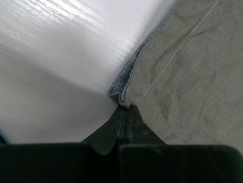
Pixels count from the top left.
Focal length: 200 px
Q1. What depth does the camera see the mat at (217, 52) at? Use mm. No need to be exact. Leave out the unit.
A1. 152

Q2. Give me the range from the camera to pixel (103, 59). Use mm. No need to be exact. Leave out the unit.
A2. 134

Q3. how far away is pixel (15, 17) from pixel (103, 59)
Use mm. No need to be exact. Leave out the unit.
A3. 55

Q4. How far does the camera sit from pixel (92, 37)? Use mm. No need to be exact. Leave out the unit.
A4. 129

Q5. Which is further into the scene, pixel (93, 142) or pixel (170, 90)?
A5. pixel (170, 90)

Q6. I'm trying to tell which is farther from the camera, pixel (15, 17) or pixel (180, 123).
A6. pixel (180, 123)

